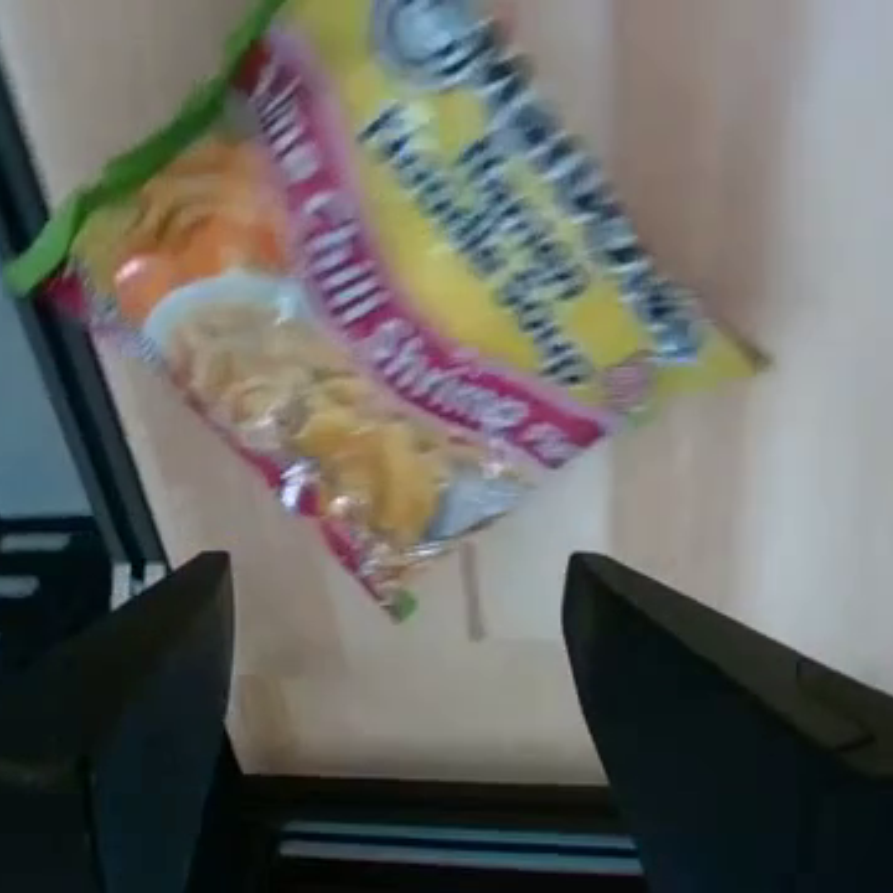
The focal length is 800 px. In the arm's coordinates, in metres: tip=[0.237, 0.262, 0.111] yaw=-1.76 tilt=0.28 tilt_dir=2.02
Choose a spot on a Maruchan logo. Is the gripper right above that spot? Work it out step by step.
Maruchan logo: at (422, 48)
Going straight down, the gripper lands at: (452, 387)
Gap right in the image ~ -0.011 m
Gap up in the image ~ 0.062 m
Image right, in the arm's axes = (cos(yaw), sin(yaw)) = (cos(-1.76), sin(-1.76)) = (-0.188, -0.982)
Image up, in the arm's axes = (-sin(yaw), cos(yaw)) = (0.982, -0.188)
Move = gap right * image right + gap up * image up = -0.011 * (-0.188, -0.982) + 0.062 * (0.982, -0.188) = (0.063, -0.001) m
Target = tip + move = (0.237, 0.262) + (0.063, -0.001) = (0.300, 0.261) m
Length of the move = sqrt(0.063**2 + (-0.001)**2) = 0.063 m
Lined up (within 0.02 m)? 0.063 >= 0.02, so no
